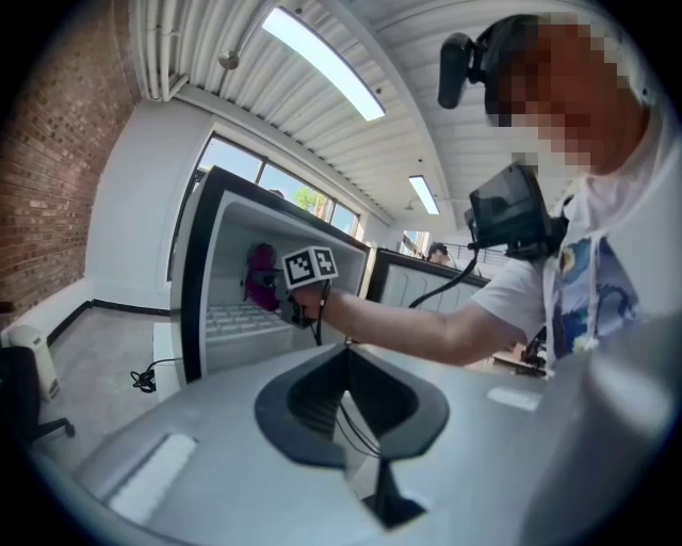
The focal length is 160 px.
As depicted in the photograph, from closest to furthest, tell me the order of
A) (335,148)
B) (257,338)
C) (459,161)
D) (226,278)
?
(226,278)
(257,338)
(459,161)
(335,148)

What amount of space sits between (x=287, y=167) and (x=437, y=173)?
226.9 centimetres

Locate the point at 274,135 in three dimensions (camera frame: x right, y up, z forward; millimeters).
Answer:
(-970, 1856, 1731)

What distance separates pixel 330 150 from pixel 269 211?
2576 mm

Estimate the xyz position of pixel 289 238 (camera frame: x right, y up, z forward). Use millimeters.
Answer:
(-142, 81, 395)

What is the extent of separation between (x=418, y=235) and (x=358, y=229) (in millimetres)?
1553

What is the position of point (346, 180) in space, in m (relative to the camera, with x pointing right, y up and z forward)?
(0.046, 1.728, 2.871)

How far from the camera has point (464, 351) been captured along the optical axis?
20.8 cm

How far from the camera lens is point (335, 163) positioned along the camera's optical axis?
2411 millimetres

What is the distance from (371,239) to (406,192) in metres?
1.431

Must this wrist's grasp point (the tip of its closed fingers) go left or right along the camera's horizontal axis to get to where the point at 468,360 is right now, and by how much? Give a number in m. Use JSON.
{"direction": "right", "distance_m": 0.199}

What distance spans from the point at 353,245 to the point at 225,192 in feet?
0.861

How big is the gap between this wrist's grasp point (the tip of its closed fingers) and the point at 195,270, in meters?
0.160

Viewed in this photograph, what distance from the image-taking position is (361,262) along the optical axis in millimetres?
414

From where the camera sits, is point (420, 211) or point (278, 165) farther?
point (420, 211)

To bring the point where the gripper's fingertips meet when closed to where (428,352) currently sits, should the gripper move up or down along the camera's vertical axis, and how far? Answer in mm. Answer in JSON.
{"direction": "down", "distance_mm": 82}

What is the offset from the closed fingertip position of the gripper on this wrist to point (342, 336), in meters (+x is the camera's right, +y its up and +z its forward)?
(-0.013, -0.132, 0.313)

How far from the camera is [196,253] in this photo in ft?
0.391

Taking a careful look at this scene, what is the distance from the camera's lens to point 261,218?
0.652ft

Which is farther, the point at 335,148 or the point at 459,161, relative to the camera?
the point at 335,148

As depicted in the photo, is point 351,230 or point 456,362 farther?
point 351,230

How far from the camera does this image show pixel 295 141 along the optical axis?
1955mm

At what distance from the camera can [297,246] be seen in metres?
0.451

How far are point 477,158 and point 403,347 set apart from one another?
236.9cm

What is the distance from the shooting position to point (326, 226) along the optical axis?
0.259 metres

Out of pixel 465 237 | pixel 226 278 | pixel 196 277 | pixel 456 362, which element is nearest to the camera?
pixel 196 277

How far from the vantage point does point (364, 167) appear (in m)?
2.354
